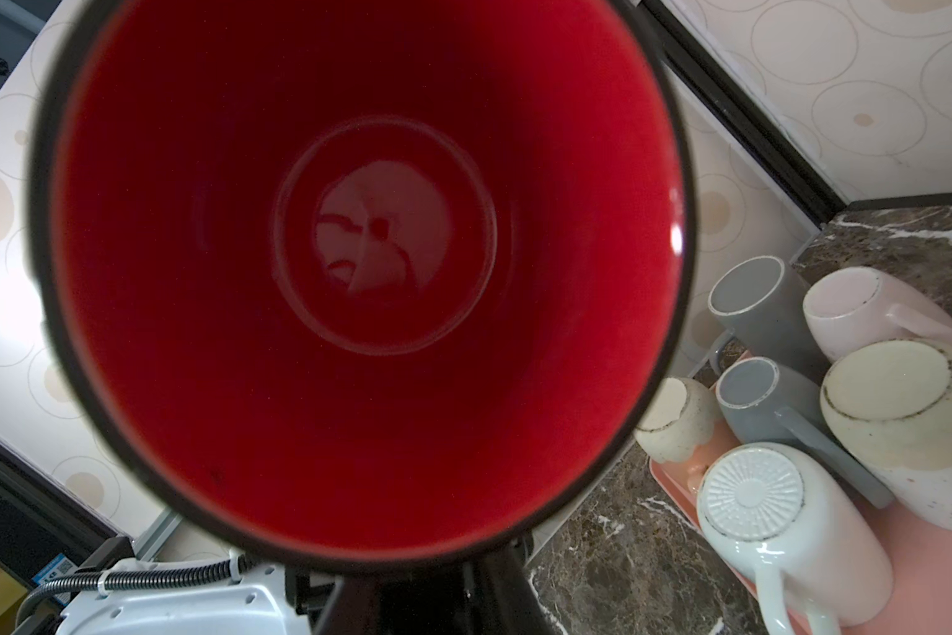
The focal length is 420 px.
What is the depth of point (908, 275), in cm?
41.8
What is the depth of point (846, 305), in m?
0.329
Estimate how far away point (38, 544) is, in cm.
63.3
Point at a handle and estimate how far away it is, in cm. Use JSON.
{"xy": [795, 423], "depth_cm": 32.4}
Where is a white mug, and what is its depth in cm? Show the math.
Pixel: (783, 523)
Endpoints: (751, 580), (857, 510)
Span in pixels = sqrt((857 - 751)^2 + (580 - 510)^2) = 127 px
Real span ≈ 8.4 cm
Depth = focal length * real span / span in pixels = 420 * 8.4 / 127 = 27.8 cm
